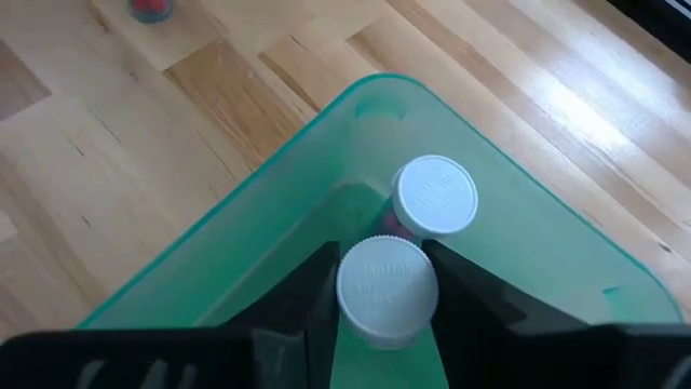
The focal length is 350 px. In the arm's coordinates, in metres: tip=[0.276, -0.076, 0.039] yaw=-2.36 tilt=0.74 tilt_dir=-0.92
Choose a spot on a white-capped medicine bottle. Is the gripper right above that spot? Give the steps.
White-capped medicine bottle: at (387, 290)
Where the gripper would land: (387, 255)
Error right in the image ≈ -0.005 m
Error up in the image ≈ -0.012 m
Image right, in the arm's axes = (cos(yaw), sin(yaw)) = (cos(-2.36), sin(-2.36)) = (-0.710, -0.704)
Image up, in the arm's axes = (-sin(yaw), cos(yaw)) = (0.704, -0.710)
Move = error right × image right + error up × image up = -0.005 × (-0.710, -0.704) + (-0.012) × (0.704, -0.710) = (-0.005, 0.012) m
New position = tip + move = (0.276, -0.076) + (-0.005, 0.012) = (0.271, -0.064) m
Distance to move = √((-0.005)² + 0.012²) = 0.013 m
Lined up (within 0.02 m)? 0.013 < 0.02, so yes
